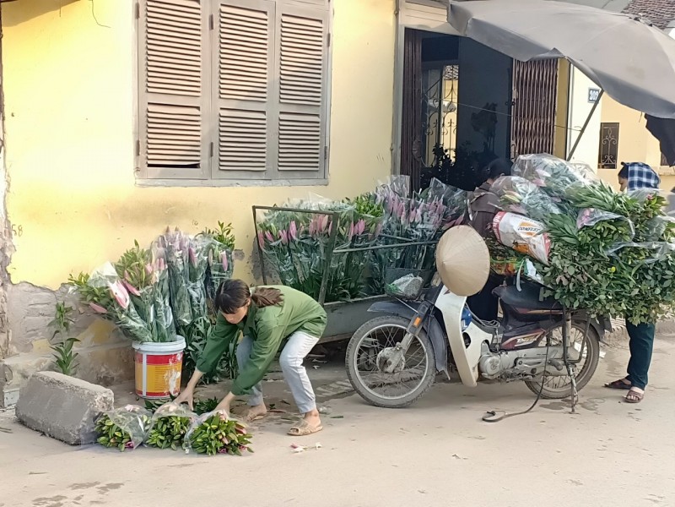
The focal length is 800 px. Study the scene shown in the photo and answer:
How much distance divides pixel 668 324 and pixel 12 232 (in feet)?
23.2

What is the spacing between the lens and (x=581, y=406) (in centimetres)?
608

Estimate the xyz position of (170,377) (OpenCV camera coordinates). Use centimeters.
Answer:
(-120, 89, 576)

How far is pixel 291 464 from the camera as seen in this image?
464 cm

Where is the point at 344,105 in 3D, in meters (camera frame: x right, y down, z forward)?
(0.07, -1.40, 7.55)

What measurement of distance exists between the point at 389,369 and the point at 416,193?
2.42m

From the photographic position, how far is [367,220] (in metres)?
6.75

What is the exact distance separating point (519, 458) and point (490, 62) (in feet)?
19.7

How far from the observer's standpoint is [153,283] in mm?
5770

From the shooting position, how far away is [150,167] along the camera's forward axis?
20.4 ft

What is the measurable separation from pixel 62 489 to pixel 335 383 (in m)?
2.82

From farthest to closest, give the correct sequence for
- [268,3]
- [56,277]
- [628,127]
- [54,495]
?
[628,127]
[268,3]
[56,277]
[54,495]

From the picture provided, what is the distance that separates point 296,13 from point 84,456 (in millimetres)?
4203

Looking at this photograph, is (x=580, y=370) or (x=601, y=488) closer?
(x=601, y=488)

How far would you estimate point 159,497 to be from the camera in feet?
13.4

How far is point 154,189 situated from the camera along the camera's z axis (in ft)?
20.4

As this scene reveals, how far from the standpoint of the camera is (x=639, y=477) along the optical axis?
4668mm

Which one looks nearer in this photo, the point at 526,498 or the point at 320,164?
the point at 526,498

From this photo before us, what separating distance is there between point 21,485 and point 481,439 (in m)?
2.79

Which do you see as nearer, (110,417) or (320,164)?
(110,417)

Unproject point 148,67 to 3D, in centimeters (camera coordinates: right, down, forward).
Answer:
(-144, -142, 611)

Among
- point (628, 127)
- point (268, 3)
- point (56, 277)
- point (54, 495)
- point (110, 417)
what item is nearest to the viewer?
point (54, 495)

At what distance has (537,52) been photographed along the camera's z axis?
6.12 m
